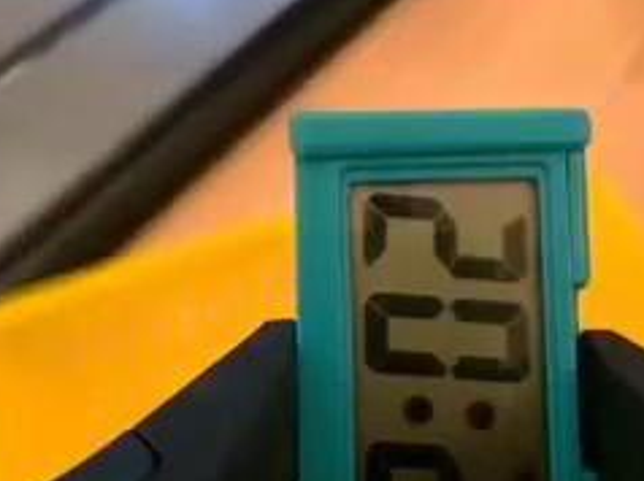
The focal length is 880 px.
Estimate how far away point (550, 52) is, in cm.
33.8
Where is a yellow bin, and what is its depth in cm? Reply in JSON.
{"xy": [85, 349], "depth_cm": 21.0}
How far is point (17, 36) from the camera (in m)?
1.83
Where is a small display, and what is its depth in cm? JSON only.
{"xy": [445, 233], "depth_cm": 9.8}
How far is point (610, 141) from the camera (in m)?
0.30
